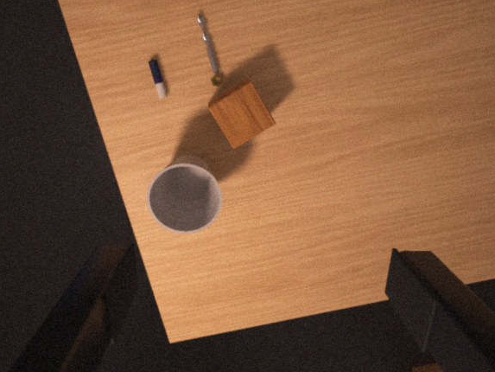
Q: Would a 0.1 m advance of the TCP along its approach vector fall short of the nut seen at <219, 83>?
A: yes
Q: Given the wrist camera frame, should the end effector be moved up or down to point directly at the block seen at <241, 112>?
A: Needs to go up.
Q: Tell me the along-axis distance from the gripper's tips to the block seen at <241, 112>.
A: That'd be 0.264 m.
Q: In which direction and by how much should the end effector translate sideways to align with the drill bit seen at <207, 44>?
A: Roughly 0.040 m left.
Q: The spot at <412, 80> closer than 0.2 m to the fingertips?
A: no
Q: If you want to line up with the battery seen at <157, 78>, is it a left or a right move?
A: The battery seen at <157, 78>? left.
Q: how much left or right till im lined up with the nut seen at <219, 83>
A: I'd say 0.026 m left.
